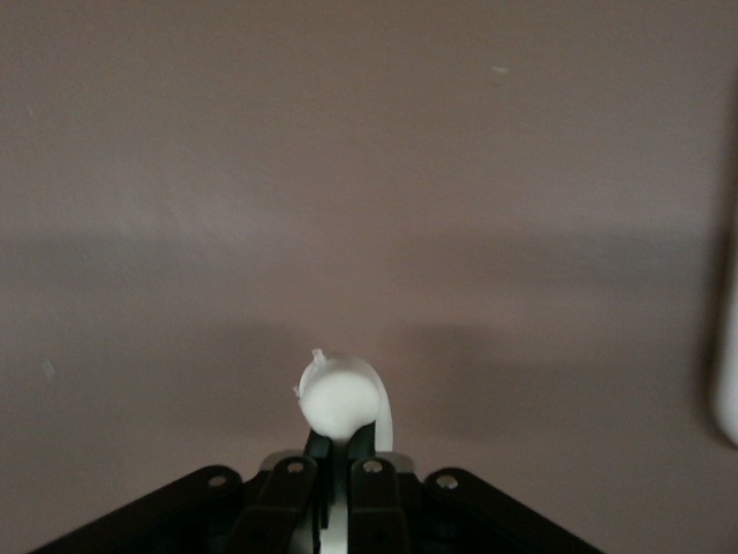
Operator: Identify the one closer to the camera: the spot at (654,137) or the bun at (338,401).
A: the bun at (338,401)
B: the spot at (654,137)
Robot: A
